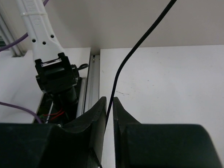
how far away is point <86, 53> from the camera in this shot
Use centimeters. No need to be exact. About 59 cm
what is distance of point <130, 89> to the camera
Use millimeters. About 445 mm
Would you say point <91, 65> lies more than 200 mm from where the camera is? Yep
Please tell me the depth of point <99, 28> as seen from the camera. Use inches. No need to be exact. About 22 in
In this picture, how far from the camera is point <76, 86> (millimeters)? About 455 mm
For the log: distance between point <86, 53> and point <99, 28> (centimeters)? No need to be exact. About 11 cm
